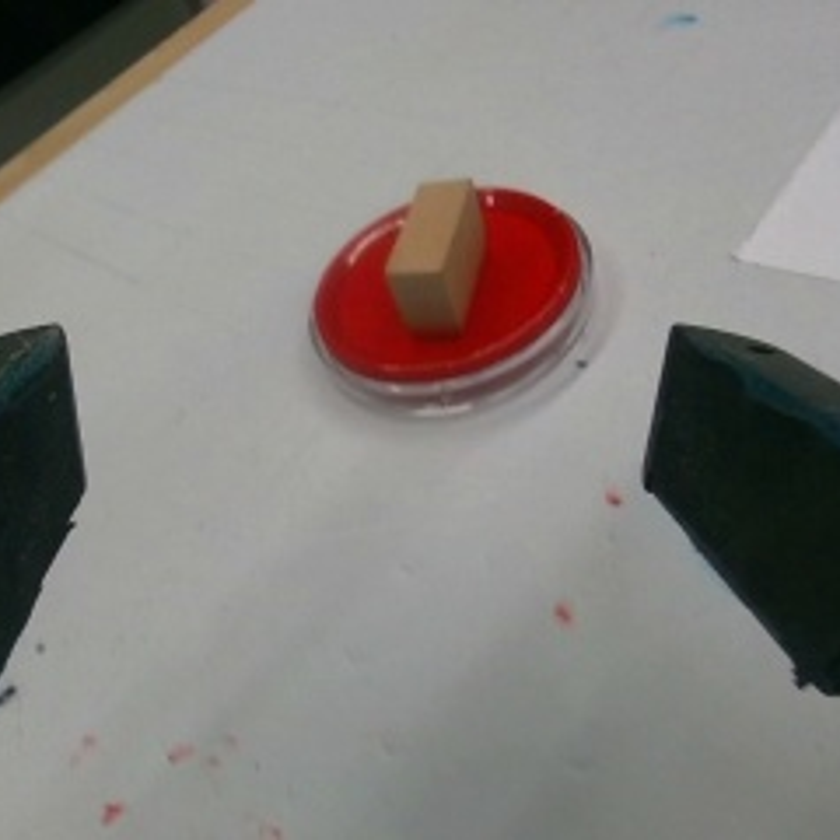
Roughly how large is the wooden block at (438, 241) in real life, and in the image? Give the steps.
Physical size ≈ 4.0 cm
Opposite edges: (416, 333), (453, 184)
Apparent size = √((453 − 416)² + (333 − 184)²) = 154 px
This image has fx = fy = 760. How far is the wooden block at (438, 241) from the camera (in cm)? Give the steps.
Depth = focal length × physical size / apparent size = 760 × 4.0 / 154 = 19.7 cm
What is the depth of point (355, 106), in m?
0.326
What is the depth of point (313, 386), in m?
0.225
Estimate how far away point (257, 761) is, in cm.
16.0
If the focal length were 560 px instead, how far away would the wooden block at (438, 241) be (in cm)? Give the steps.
Depth = focal length × physical size / apparent size = 560 × 4.0 / 154 = 14.5 cm
